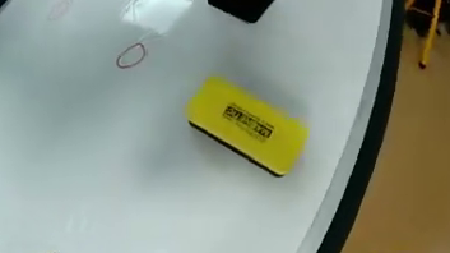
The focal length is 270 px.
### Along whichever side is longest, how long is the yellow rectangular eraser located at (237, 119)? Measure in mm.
Around 109 mm long.

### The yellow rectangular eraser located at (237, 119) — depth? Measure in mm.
It's 239 mm away.

